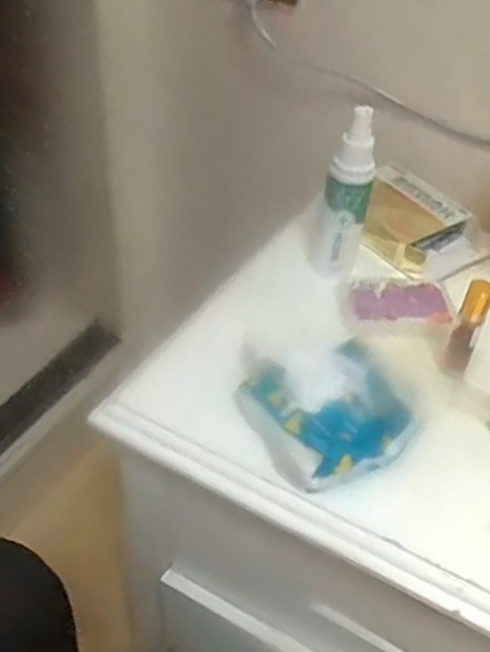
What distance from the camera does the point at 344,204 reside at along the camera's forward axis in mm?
572

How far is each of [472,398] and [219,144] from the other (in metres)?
0.670

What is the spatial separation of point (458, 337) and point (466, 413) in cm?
5.8

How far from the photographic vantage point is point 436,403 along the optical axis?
0.495 m

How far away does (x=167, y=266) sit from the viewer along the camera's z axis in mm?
1129

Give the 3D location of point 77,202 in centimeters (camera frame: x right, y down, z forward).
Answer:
(-22.0, -16.2, 92.8)

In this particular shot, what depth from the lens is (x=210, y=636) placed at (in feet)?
2.582

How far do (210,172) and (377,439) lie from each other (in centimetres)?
69.6

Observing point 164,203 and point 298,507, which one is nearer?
point 298,507

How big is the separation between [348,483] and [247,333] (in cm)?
15.6

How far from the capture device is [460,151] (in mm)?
704

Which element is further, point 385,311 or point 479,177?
point 479,177

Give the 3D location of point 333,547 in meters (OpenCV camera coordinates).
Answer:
(0.058, 0.146, 0.447)

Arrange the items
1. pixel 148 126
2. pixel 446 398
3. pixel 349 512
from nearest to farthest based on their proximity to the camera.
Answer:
pixel 349 512 < pixel 446 398 < pixel 148 126

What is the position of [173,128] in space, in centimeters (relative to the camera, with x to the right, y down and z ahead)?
(-9.7, -26.7, 95.8)

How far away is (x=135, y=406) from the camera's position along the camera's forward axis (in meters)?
0.488

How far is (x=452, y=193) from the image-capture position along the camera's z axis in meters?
0.733

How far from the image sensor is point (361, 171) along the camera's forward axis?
1.826ft

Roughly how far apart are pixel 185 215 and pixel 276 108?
0.706 feet

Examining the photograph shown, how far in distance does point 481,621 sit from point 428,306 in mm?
260

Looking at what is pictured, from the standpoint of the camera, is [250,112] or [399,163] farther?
[250,112]

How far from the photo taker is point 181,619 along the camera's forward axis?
2.567ft

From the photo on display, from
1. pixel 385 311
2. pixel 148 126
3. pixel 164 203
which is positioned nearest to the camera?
pixel 385 311
